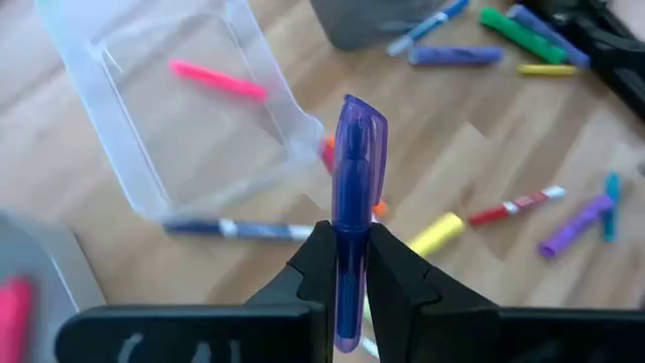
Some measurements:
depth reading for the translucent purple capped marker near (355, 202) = 95 mm
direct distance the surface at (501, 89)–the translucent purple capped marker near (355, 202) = 383 mm
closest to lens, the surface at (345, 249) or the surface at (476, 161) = The surface at (345, 249)
